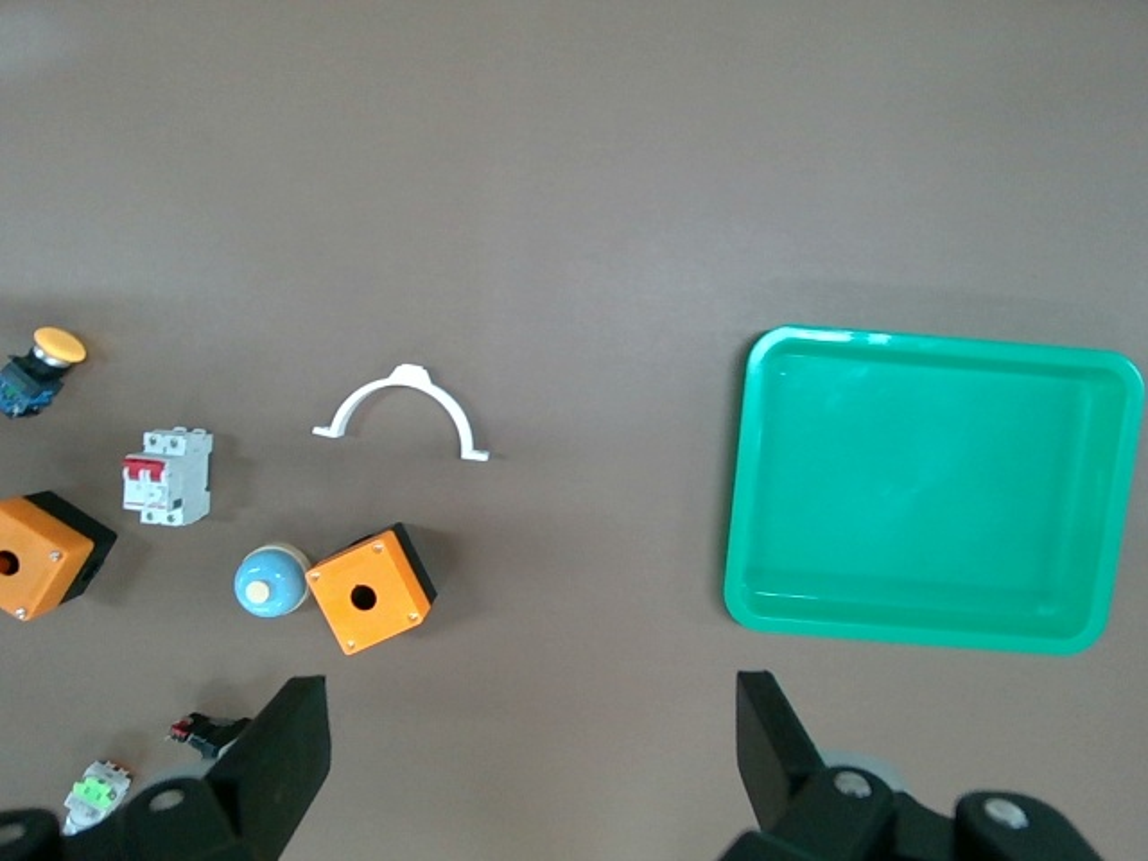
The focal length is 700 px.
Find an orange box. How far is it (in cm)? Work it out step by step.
Position in the image: (372, 591)
Endpoints: (325, 615), (423, 566)
Apparent size = √((423 - 325)² + (615 - 566)²) = 110 px
Physical size ≈ 8.8 cm
Distance = focal length · physical size / apparent size = 700 · 8.8 / 110 = 56.0 cm
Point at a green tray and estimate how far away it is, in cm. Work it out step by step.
Position in the image: (930, 485)
Endpoints: (921, 642), (946, 338)
Apparent size = √((946 - 921)² + (642 - 338)²) = 305 px
Physical size ≈ 26.1 cm
Distance = focal length · physical size / apparent size = 700 · 26.1 / 305 = 59.9 cm
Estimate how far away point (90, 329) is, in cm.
60.8
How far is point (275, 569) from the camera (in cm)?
59.2
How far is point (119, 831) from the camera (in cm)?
9.8
